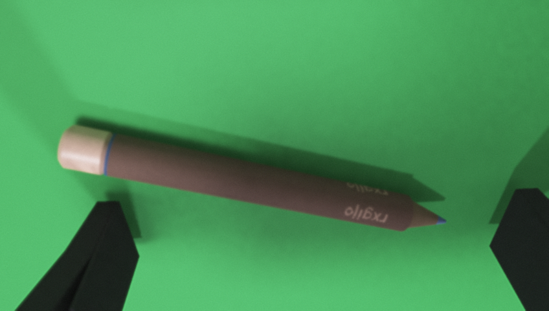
Query: Report the depth value at the pen at pixel 237,179. A rough figure will do.
Result: The pen at pixel 237,179 is at a depth of 9 centimeters.
Query: Distance, pixel 454,243 to the pen at pixel 237,179? A rough figure will do.
Result: Measured point to point, pixel 454,243 and the pen at pixel 237,179 are 8 centimeters apart.
Query: From where the camera stands, is pixel 251,27 or pixel 454,243 closer?
Result: From the camera's viewpoint, the closer of pixel 251,27 and pixel 454,243 is pixel 251,27.
Query: how far away is pixel 433,62 from pixel 389,174
A rough figure will do.
Result: The real-world distance between pixel 389,174 and pixel 433,62 is approximately 3 centimeters.
